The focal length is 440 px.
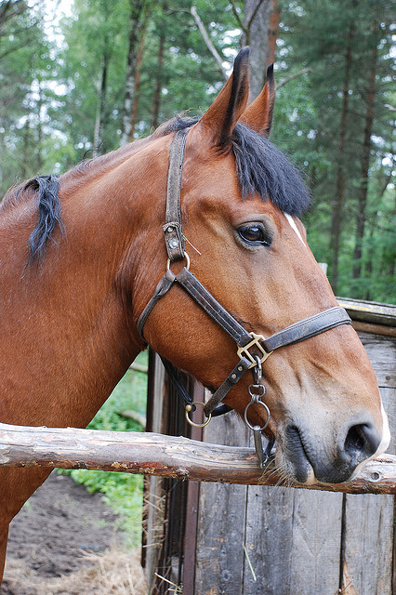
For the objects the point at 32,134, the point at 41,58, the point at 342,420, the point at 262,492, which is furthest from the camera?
the point at 32,134

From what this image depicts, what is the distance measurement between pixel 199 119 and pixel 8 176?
2918 centimetres

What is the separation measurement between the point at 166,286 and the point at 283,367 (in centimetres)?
55

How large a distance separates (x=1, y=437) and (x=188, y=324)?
76 cm

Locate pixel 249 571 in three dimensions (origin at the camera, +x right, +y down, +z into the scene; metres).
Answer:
(0.31, 1.64, 2.65)

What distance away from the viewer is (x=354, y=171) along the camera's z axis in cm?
1672

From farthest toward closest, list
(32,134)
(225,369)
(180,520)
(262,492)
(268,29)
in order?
1. (32,134)
2. (268,29)
3. (180,520)
4. (262,492)
5. (225,369)

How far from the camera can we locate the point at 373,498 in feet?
8.71

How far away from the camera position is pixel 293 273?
5.48 feet

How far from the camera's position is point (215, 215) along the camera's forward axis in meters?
1.76

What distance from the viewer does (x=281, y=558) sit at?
2654mm

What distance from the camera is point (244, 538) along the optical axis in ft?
8.68

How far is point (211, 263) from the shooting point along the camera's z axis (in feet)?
5.68

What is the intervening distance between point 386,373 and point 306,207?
4.36 ft

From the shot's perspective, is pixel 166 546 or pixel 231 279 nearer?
pixel 231 279

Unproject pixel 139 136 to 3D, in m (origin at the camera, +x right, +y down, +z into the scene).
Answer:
(-0.36, -1.00, 2.73)

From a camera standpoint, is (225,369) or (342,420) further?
(225,369)

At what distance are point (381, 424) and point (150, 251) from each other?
1088mm

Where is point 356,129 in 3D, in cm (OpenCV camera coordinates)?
(609, -645, 1697)

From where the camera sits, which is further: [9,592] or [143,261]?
[9,592]

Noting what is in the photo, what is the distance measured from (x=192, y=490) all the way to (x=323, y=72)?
669 inches

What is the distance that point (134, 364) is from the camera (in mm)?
10008

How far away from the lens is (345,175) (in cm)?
1642
